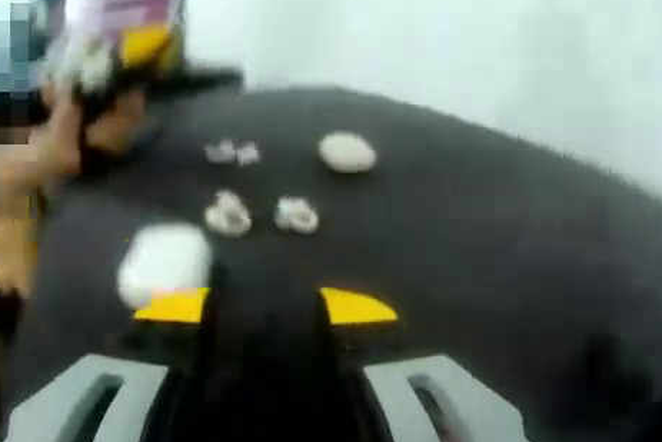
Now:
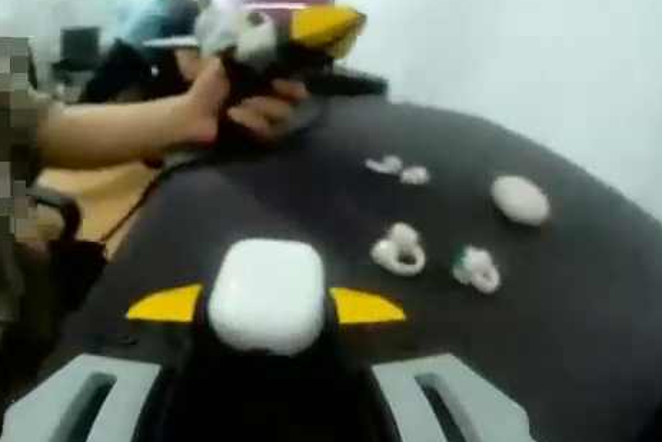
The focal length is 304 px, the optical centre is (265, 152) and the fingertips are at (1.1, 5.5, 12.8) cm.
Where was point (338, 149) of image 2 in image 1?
[182, 145]
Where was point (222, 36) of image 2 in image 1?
[69, 68]
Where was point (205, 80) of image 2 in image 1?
[62, 111]
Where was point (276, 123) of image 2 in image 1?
[126, 137]
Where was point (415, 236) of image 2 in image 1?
[238, 200]
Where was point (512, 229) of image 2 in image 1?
[337, 178]
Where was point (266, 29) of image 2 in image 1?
[104, 55]
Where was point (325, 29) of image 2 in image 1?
[145, 51]
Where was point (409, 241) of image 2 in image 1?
[233, 205]
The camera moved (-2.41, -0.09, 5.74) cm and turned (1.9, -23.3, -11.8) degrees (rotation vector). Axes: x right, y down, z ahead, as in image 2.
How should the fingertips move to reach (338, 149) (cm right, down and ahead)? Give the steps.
In image 1: (182, 145)
Lens distortion: too large to triangulate
Depth ≈ 32.2 cm
Right of the camera = (x - centre x) · depth / focal length = (338 - 265) · 32.2 / 304 = 7.7 cm
Down from the camera = (y - centre y) · depth / focal length = (149 - 152) · 32.2 / 304 = -0.3 cm
Offset = (right, down, depth) - fingertips = (7.7, -0.3, 32.2) - (1.1, 5.5, 12.8) = (6.6, -5.8, 19.4) cm
Is that point where the fingertips would close? no
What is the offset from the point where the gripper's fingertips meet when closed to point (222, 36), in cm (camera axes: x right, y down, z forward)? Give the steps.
In image 1: (69, 68)
Lens distortion: too large to triangulate
Depth ≈ 27.6 cm
Right of the camera ≈ -4.2 cm
Down from the camera ≈ -11.1 cm
Offset = (right, down, depth) - fingertips = (-4.2, -11.1, 27.6) - (1.1, 5.5, 12.8) = (-5.3, -16.6, 14.8) cm
Is that point where the fingertips would close? no
